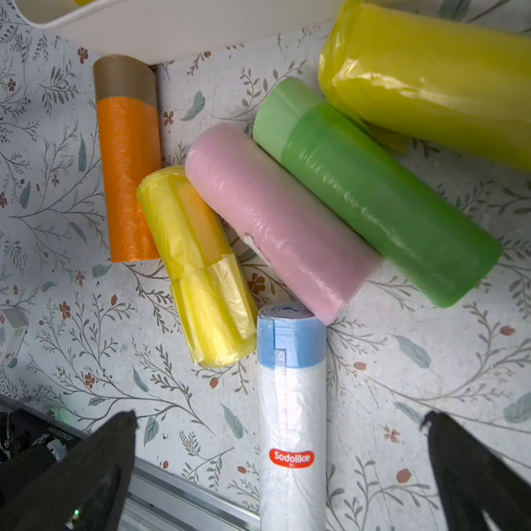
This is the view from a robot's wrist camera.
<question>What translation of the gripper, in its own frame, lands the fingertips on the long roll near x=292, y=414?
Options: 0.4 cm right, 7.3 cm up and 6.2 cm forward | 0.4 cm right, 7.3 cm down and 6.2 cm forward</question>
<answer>0.4 cm right, 7.3 cm down and 6.2 cm forward</answer>
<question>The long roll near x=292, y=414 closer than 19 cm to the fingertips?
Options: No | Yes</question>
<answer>Yes</answer>
